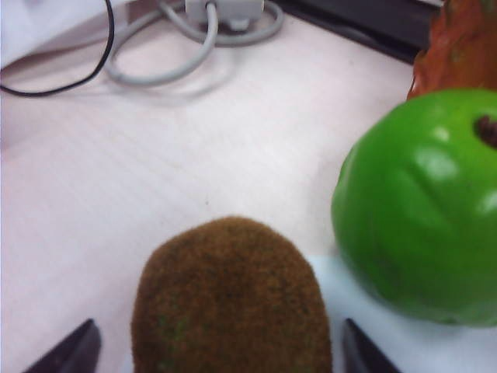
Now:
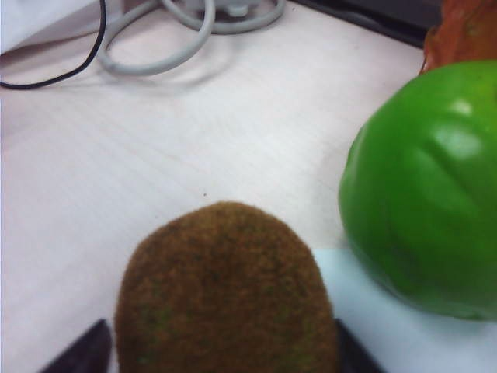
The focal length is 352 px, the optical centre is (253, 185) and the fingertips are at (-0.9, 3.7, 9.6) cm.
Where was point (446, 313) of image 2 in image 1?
[425, 318]
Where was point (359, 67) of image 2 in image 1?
[353, 83]
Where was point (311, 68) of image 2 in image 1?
[309, 82]
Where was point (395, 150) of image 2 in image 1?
[381, 170]
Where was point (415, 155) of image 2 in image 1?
[398, 175]
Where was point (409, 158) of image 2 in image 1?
[393, 178]
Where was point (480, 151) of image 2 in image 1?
[455, 174]
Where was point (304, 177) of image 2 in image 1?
[299, 188]
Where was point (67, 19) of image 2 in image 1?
[74, 29]
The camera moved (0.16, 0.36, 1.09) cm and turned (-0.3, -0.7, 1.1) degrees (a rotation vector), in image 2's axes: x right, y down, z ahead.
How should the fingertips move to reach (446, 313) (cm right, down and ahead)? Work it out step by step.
Match in image 1: (425, 318)
Lens distortion: small, but the point shifts too little to triangulate reliably
Estimated depth ~ 10.8 cm
Right of the camera = (x - centre x) * depth / focal length = (446 - 253) * 10.8 / 352 = 5.9 cm
Down from the camera = (y - centre y) * depth / focal length = (313 - 185) * 10.8 / 352 = 3.9 cm
From the fingertips = (right, down, depth) - fingertips = (5.9, 3.9, 10.8) - (-0.9, 3.7, 9.6) = (6.8, 0.2, 1.2) cm
If I closed now, would that point be between the fingertips? no
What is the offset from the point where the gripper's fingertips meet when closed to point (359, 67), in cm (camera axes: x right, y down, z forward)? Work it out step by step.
Match in image 1: (353, 83)
Lens distortion: small, but the point shifts too little to triangulate reliably
Estimated depth ~ 22.9 cm
Right of the camera = (x - centre x) * depth / focal length = (359 - 253) * 22.9 / 352 = 6.9 cm
Down from the camera = (y - centre y) * depth / focal length = (67 - 185) * 22.9 / 352 = -7.7 cm
From the fingertips = (right, down, depth) - fingertips = (6.9, -7.7, 22.9) - (-0.9, 3.7, 9.6) = (7.8, -11.4, 13.3) cm
If I closed now, would that point be between the fingertips? no
